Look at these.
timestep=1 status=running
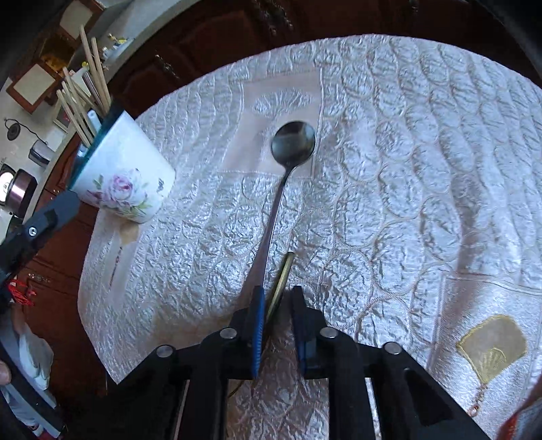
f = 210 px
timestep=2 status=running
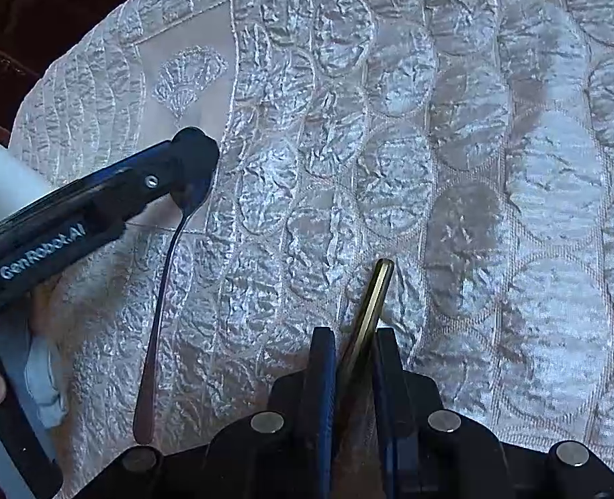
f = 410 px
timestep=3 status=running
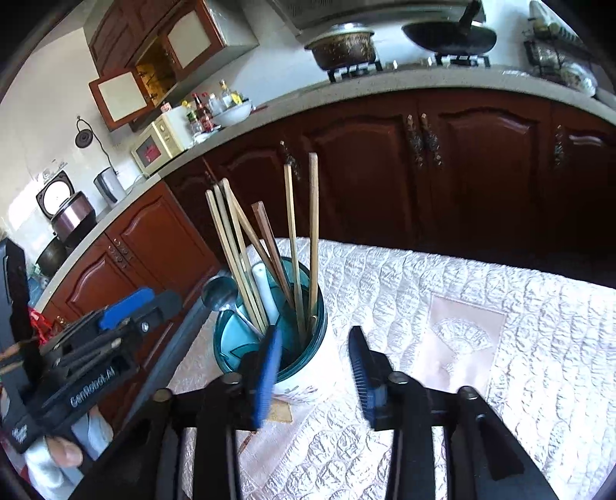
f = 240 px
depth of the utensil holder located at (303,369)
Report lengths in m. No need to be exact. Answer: 0.18 meters
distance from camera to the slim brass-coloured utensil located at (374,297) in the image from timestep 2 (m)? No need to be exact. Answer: 0.13 meters
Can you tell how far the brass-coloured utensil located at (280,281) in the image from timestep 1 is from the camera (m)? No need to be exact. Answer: 0.12 meters
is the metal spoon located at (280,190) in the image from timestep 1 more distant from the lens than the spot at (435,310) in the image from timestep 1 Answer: yes
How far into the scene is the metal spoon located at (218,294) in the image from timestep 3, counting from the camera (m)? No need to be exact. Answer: 0.22 meters
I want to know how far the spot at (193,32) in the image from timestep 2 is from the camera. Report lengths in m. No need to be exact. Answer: 0.22 meters
